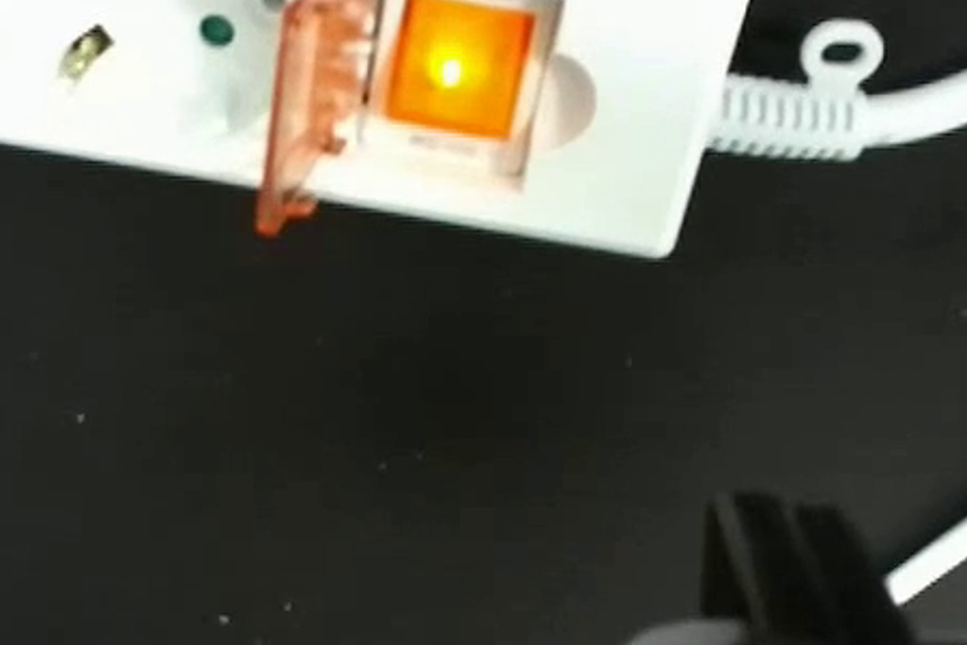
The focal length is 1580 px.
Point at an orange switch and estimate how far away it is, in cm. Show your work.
Position in the image: (460, 59)
Edges: (393, 54), (524, 77)
Span in pixels = √((524 - 393)² + (77 - 54)²) = 133 px
Physical span ≈ 2.0 cm
Distance = focal length × physical span / span in pixels = 1580 × 2.0 / 133 = 23.8 cm
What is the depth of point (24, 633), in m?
0.357
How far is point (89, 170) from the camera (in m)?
0.289
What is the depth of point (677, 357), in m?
0.314
